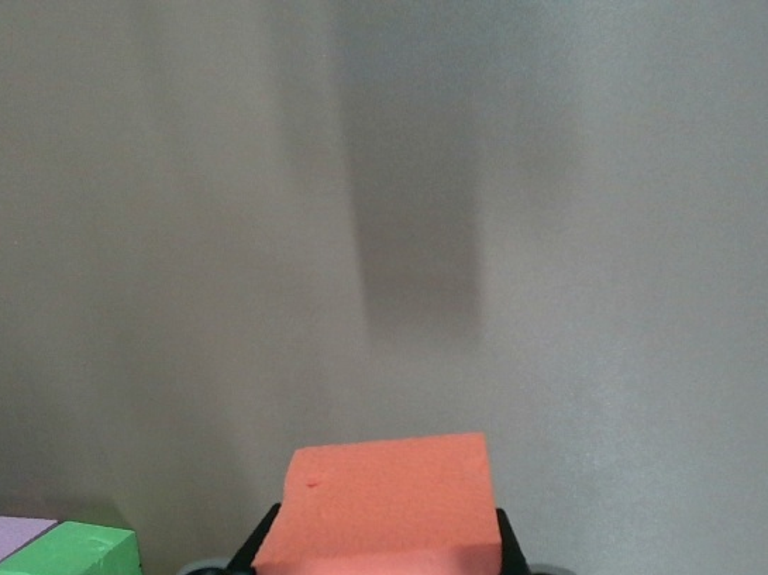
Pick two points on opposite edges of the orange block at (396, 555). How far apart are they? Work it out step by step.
Physical size ≈ 5.6 cm
Opposite edges: (257, 555), (499, 555)
Apparent size = 499 - 257 = 242 px
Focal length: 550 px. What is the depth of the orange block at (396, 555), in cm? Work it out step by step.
Distance from the camera = focal length * physical size / apparent size = 550 * 5.6 / 242 = 12.7 cm
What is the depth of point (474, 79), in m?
0.268
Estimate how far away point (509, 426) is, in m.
0.313
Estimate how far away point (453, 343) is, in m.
0.306
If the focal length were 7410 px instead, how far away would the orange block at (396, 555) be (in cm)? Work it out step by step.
Distance from the camera = focal length * physical size / apparent size = 7410 * 5.6 / 242 = 171.5 cm
